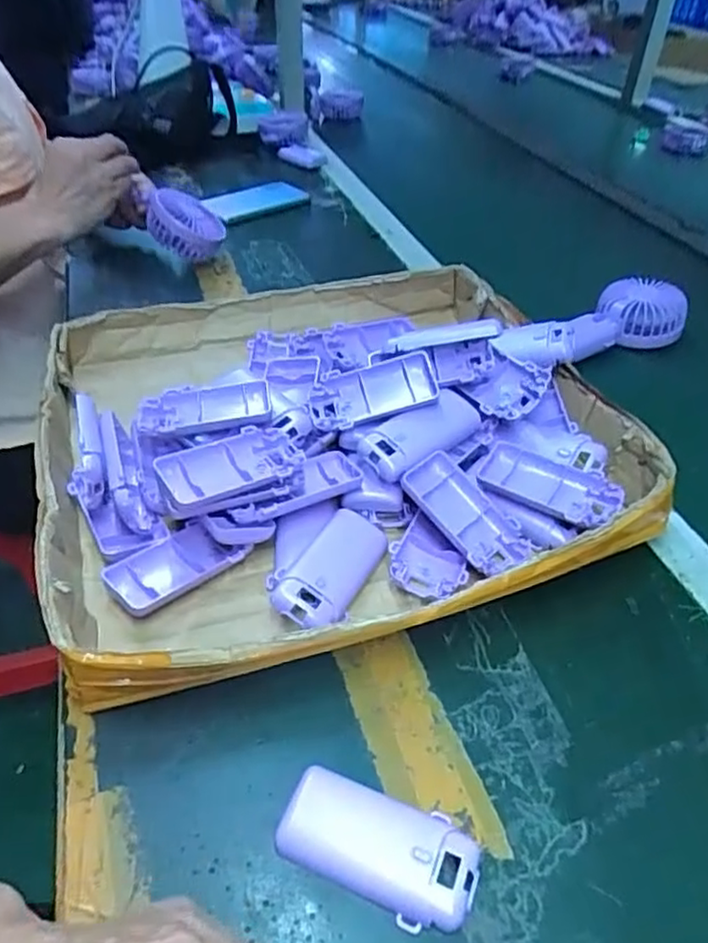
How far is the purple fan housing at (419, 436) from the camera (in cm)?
47.2
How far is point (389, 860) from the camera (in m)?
0.307
